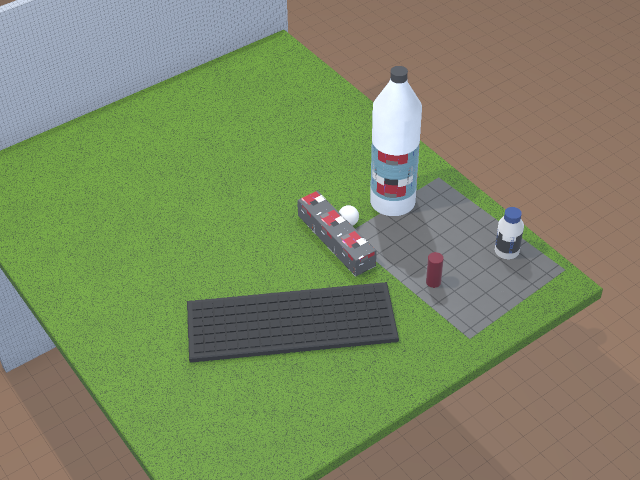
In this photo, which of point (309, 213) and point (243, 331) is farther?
point (309, 213)

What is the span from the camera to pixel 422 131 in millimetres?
3209

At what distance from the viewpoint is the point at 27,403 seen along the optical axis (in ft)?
8.32

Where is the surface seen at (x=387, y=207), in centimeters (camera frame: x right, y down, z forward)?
(12.9, -6.2, 203.2)

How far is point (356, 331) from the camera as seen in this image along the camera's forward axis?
71.98 inches

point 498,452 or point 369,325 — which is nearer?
point 369,325

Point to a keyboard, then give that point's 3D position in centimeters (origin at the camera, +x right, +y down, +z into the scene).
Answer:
(290, 322), at (-5.1, 14.3, 184.4)

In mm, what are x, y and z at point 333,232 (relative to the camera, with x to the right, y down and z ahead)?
(25, -14, 1957)

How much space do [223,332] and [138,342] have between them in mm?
148

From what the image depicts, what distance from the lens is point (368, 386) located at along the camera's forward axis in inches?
69.62

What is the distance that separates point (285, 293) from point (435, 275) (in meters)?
0.27

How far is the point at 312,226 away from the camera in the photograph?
201.1 cm

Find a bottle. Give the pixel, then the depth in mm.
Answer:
(395, 146), 1919 mm

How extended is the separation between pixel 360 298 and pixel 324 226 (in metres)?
0.17

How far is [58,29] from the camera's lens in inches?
83.00

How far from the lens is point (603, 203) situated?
2983mm

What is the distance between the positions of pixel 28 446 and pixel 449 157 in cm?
143.8

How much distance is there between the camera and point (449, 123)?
3233 mm

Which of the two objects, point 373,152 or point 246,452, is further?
point 373,152
